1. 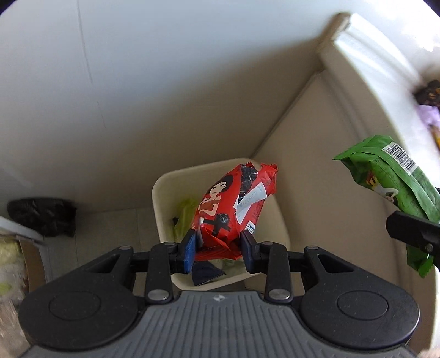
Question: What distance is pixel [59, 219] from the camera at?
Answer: It's 50.2 cm away.

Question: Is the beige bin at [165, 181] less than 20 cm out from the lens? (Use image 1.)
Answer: No.

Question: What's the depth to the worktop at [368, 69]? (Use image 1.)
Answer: Roughly 20.9 cm.

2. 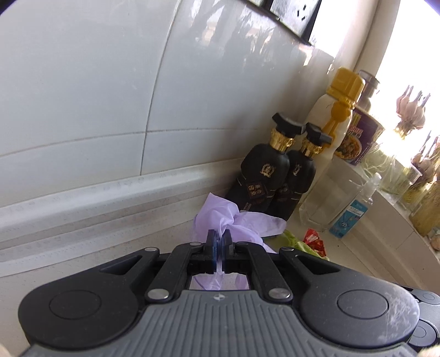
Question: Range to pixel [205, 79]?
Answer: It's roughly 16.9 cm from the lens.

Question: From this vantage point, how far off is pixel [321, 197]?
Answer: 33.4 cm from the camera.

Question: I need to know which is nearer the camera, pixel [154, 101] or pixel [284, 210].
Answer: Pixel [154, 101], by the look of it.

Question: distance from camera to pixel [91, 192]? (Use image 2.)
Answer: Pixel [91, 192] sits about 16.0 cm away.

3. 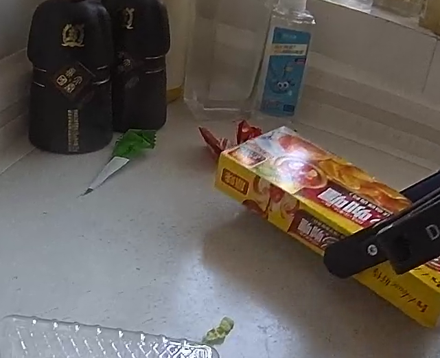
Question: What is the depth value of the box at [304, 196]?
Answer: Looks like 27.3 cm.

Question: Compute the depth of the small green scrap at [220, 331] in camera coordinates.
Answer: 23.6 cm from the camera.

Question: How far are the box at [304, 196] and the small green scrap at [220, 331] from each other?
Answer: That's roughly 8.6 cm.

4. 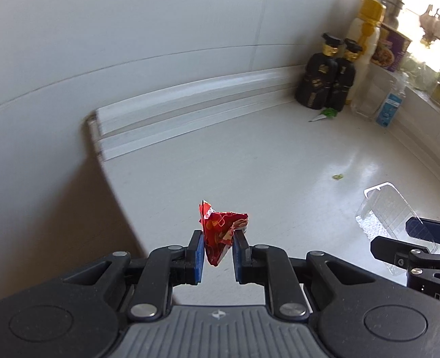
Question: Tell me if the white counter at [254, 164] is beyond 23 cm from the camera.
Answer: Yes.

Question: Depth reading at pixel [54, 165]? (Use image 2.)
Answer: I'd say 12.4 cm.

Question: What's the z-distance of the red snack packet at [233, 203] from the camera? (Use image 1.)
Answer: I'd say 15.7 cm.

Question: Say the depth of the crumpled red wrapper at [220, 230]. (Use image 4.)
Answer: 14.1 cm or so.

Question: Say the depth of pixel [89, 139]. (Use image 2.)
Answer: Looks like 13.5 cm.

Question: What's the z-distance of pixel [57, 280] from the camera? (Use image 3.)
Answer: Approximately 24.7 cm.

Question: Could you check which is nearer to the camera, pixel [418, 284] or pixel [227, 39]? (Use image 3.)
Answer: That's pixel [418, 284].

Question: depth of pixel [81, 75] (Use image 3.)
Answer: Looks like 32.8 cm.

